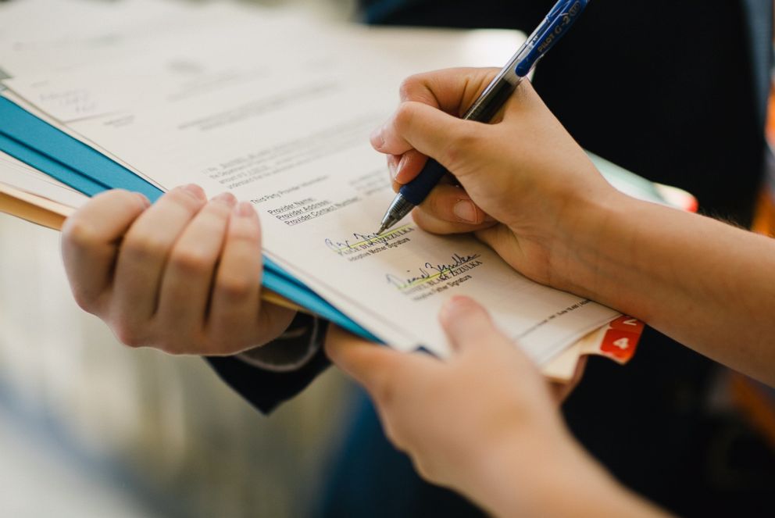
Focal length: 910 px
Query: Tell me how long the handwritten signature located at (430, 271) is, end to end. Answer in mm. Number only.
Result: 42
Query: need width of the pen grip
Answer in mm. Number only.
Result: 9
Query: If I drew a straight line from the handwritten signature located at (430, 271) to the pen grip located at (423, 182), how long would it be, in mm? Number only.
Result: 43
